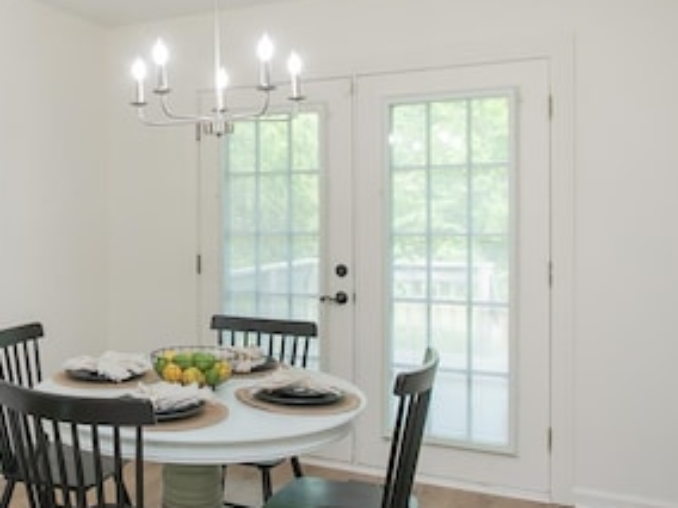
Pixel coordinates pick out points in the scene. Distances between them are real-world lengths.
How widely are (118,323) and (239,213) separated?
1088 millimetres

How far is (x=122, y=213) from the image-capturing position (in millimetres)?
4678

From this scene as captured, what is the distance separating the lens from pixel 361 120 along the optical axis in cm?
415

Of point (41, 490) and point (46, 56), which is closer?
point (41, 490)

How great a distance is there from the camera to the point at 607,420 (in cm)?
391

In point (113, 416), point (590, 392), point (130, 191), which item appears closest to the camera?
point (113, 416)

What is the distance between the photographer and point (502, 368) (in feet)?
13.2

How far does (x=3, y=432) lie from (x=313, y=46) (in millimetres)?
2688

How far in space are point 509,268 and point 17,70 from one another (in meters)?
2.71

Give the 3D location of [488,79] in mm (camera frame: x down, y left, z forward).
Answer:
(-857, -697, 3966)

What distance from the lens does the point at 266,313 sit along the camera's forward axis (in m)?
4.40

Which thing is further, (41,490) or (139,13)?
(139,13)

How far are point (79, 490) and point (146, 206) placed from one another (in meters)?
2.92

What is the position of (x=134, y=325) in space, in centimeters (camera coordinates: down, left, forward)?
(44, 127, 468)

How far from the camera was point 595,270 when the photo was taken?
3893mm

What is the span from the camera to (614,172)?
12.6 ft

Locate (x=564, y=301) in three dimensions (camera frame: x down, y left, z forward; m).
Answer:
(0.21, -1.01, 3.93)

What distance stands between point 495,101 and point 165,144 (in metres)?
1.87

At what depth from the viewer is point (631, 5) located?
379 centimetres

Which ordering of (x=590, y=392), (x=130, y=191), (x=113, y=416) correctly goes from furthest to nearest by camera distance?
(x=130, y=191)
(x=590, y=392)
(x=113, y=416)

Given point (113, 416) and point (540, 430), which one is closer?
point (113, 416)

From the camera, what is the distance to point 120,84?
4644mm

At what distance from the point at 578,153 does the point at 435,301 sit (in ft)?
3.15
